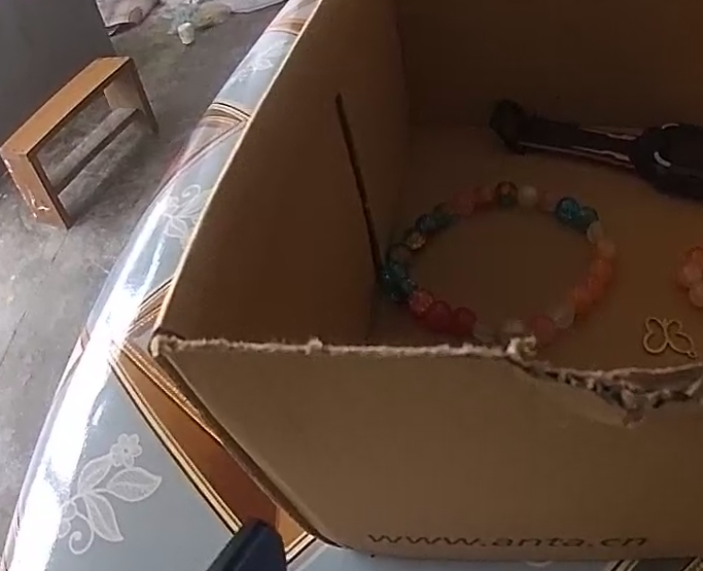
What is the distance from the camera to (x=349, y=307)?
20.9 cm

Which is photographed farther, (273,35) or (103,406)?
(273,35)

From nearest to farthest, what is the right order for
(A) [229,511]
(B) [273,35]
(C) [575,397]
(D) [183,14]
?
1. (C) [575,397]
2. (A) [229,511]
3. (B) [273,35]
4. (D) [183,14]

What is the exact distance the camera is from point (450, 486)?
0.126 metres

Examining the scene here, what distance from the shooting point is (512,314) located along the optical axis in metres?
0.224

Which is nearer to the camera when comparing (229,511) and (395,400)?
(395,400)

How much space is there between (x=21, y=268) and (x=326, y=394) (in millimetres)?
1217

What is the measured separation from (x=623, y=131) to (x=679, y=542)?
0.681 feet

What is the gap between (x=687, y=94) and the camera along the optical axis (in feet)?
0.856

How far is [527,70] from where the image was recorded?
0.276 m

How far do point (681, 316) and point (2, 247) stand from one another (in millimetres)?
1316

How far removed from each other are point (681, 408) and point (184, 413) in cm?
18.3

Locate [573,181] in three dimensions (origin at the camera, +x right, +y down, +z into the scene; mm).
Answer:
(96, -47, 264)

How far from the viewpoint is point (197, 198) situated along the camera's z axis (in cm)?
30.8

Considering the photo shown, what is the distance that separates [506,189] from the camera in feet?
0.849

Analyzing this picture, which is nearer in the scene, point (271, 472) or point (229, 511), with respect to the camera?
point (271, 472)

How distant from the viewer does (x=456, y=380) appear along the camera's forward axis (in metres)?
0.092

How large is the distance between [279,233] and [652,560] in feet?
0.458

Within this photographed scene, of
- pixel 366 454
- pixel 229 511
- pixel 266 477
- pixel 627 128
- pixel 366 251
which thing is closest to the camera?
pixel 366 454

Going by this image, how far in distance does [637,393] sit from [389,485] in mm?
64

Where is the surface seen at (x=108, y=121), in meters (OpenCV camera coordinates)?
(-0.522, -0.341, 1.230)

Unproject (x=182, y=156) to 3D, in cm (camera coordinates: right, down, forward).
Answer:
(-9.8, -7.3, 34.7)

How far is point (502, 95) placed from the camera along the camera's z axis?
0.945 ft
